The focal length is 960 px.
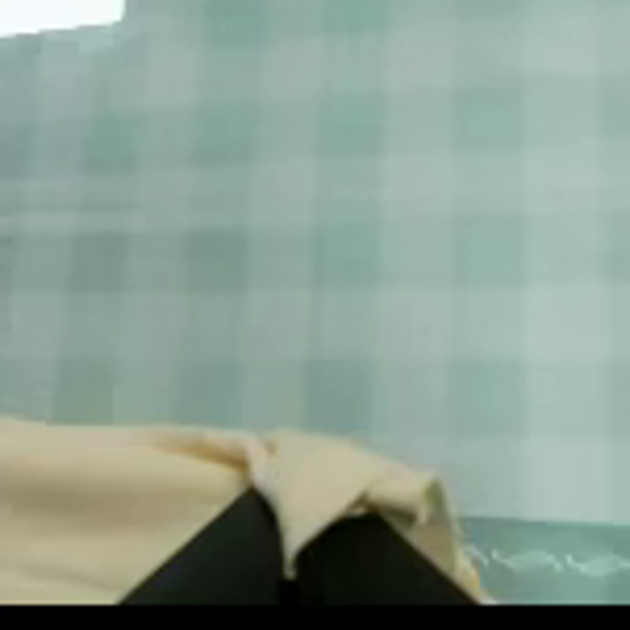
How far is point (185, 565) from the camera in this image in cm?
14.5

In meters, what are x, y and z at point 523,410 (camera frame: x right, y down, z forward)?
(0.110, 0.051, 0.508)

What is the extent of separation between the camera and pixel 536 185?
0.538 metres

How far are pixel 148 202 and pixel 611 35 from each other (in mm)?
294

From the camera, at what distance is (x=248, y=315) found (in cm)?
56.6

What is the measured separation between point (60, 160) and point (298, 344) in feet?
0.701

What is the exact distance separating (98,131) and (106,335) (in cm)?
14.0

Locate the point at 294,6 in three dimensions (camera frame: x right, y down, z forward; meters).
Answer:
(-0.013, -0.199, 0.613)

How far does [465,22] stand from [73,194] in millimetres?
271

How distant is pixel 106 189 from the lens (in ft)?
2.021

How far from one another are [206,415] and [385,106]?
0.701 feet

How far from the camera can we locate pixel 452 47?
574 millimetres

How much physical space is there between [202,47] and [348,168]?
138 millimetres

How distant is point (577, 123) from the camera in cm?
54.2

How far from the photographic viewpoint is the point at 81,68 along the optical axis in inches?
25.25

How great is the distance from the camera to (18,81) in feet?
2.138

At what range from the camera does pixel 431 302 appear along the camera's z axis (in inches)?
21.15

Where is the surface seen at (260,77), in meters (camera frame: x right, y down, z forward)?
(-0.034, -0.151, 0.605)
